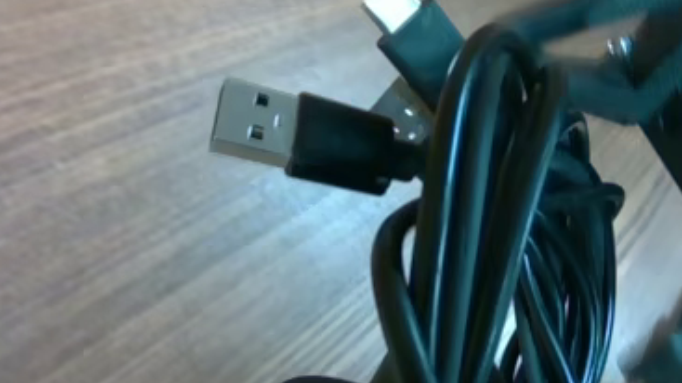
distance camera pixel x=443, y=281 approx. 81 mm
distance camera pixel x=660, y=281 approx. 496 mm
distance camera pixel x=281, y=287 approx. 285 mm
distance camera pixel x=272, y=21 approx. 315 mm
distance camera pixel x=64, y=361 approx. 230 mm
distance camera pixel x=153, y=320 approx. 250 mm
